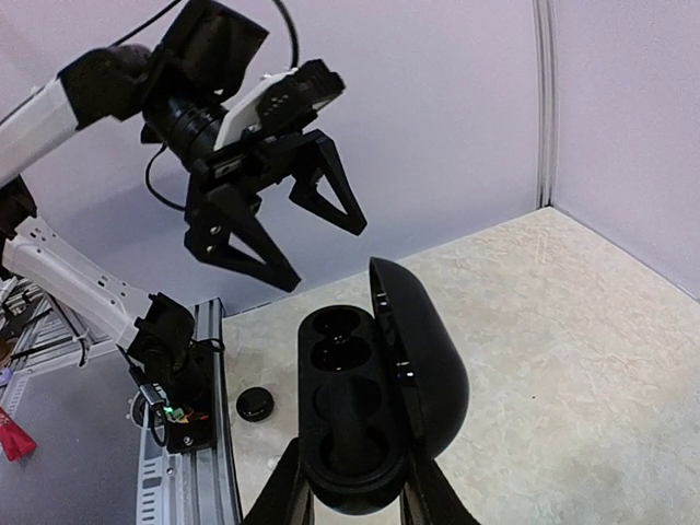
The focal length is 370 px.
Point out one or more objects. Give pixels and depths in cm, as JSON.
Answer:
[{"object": "open black charging case", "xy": [352, 420], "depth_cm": 7.6}]

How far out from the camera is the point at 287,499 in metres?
0.06

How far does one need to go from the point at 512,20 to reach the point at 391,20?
0.25 meters

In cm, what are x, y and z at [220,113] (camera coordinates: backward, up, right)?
(-26.1, 11.4, -10.1)

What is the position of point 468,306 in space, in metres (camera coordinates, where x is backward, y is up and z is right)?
(-0.533, -0.068, 0.173)

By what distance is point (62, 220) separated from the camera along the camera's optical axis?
0.50m

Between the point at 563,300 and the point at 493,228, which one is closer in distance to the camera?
the point at 563,300

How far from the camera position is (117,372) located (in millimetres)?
529

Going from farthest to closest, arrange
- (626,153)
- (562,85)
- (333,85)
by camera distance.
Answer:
(562,85) → (626,153) → (333,85)

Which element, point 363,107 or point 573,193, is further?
point 573,193

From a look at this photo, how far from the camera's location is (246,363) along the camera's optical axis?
20.27 inches

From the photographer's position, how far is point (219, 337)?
22.53 inches

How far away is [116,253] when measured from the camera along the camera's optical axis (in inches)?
22.01

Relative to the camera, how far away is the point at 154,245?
1.897 ft

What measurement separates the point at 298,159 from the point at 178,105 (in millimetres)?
108

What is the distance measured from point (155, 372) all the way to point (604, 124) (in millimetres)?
796

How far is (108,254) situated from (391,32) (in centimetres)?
59.9

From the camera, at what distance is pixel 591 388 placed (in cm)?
36.6
